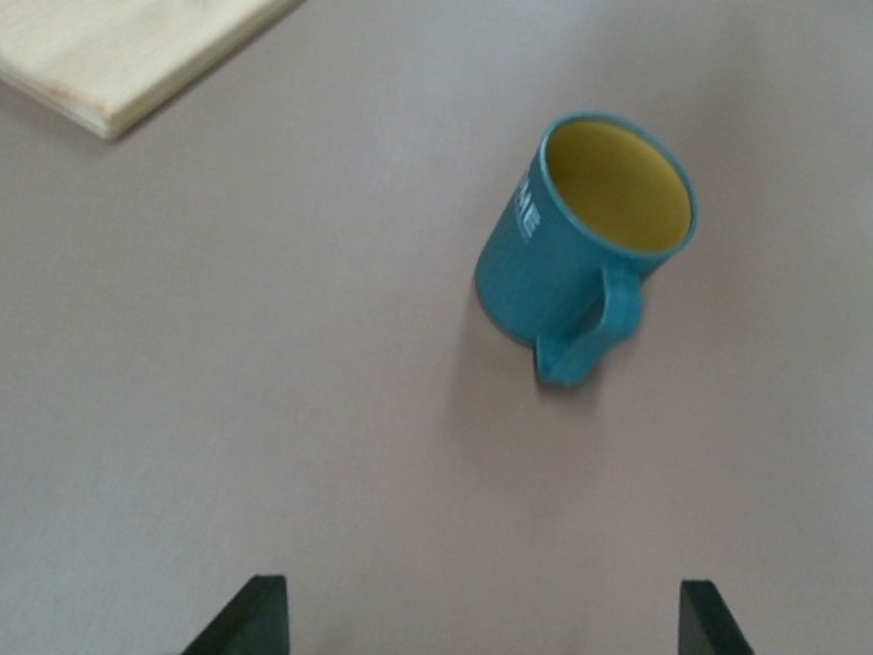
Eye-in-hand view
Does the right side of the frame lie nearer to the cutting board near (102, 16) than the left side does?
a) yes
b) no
b) no
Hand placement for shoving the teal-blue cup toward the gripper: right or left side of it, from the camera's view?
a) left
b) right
b) right
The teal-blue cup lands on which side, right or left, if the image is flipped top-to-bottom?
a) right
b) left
a) right
